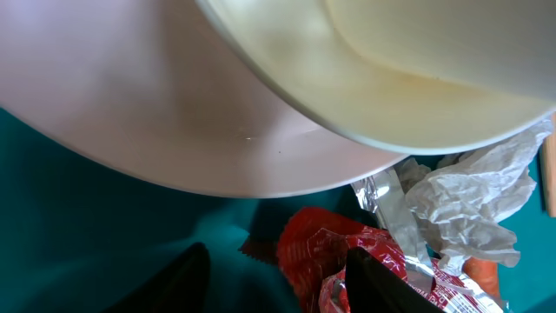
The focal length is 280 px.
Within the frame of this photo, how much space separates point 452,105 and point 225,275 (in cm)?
10.1

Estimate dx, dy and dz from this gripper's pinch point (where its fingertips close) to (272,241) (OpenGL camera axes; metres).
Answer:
(-0.002, -0.001, -0.022)

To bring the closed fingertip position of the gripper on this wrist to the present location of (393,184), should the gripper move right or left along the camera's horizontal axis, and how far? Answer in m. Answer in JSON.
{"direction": "right", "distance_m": 0.039}

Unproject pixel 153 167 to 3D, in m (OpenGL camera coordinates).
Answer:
(-0.035, -0.003, -0.079)

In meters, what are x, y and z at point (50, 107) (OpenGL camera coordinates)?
(-0.059, 0.013, -0.072)

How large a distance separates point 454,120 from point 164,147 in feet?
0.26

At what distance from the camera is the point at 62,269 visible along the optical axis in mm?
100

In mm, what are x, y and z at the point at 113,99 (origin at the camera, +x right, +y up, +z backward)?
(-49, 17, -83)

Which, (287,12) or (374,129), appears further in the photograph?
(287,12)

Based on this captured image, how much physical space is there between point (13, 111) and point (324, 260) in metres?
0.09

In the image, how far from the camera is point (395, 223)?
0.09 m

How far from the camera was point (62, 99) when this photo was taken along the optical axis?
0.07 meters

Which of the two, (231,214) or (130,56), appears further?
(231,214)

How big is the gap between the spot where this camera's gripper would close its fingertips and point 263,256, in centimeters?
2.4

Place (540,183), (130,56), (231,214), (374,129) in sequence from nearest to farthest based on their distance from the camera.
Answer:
1. (374,129)
2. (130,56)
3. (231,214)
4. (540,183)

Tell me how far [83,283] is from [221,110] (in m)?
0.08

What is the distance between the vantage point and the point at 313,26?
0.09 m

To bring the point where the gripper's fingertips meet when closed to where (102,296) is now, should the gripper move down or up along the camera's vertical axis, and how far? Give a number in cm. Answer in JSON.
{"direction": "down", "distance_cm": 1.9}

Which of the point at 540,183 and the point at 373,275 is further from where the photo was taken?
the point at 540,183

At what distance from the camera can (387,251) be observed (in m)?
0.09

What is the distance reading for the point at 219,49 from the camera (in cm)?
8.9

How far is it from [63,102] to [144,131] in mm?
21

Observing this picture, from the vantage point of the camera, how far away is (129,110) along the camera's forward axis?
8.5cm

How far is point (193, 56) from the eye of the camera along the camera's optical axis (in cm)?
8.8

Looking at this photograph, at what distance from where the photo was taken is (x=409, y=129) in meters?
0.07

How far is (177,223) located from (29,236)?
0.157 feet

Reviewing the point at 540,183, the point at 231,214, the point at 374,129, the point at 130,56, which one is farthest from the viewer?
the point at 540,183
